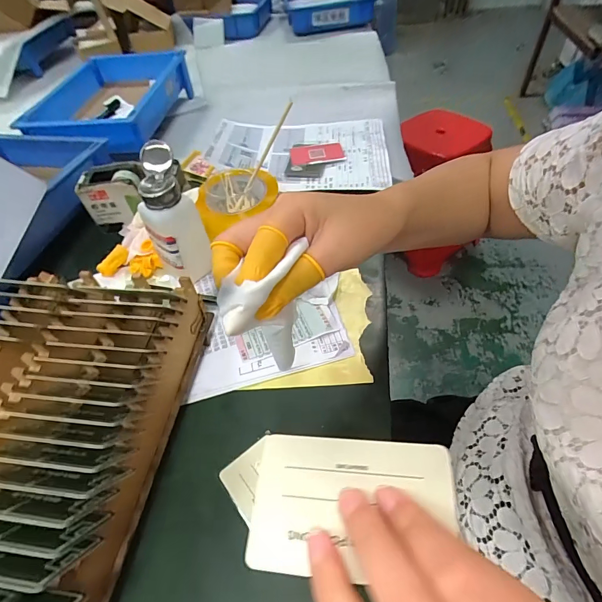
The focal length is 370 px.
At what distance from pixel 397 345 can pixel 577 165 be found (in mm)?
1016

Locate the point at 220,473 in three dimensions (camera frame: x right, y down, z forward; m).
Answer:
(-0.068, 0.147, 0.319)

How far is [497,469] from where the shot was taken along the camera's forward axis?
0.36m

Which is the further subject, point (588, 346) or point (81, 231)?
point (81, 231)

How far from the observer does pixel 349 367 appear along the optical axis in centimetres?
37.5

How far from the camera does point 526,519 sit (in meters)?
0.32

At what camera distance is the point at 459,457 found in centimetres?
41.0

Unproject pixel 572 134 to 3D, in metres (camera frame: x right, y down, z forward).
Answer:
(0.205, -0.125, 0.282)

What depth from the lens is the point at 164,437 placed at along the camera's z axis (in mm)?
324

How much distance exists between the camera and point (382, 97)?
2.341ft

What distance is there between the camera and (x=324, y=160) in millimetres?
601

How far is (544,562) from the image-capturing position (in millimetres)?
299

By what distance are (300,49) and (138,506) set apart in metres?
1.04

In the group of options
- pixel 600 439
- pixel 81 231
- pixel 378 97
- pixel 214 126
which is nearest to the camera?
pixel 600 439

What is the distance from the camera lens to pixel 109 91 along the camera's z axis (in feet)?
2.48

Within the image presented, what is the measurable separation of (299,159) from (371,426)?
0.45 metres

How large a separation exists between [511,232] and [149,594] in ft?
1.45

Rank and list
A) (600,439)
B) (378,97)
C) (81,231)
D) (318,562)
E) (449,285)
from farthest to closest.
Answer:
(449,285)
(378,97)
(81,231)
(600,439)
(318,562)

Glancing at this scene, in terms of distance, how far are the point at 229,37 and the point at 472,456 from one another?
1.07 meters

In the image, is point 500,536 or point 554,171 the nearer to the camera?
point 554,171

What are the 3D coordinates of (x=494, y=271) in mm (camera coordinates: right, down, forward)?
(708, -110, 1372)

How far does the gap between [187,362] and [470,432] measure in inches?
12.49

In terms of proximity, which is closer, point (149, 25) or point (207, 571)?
point (207, 571)
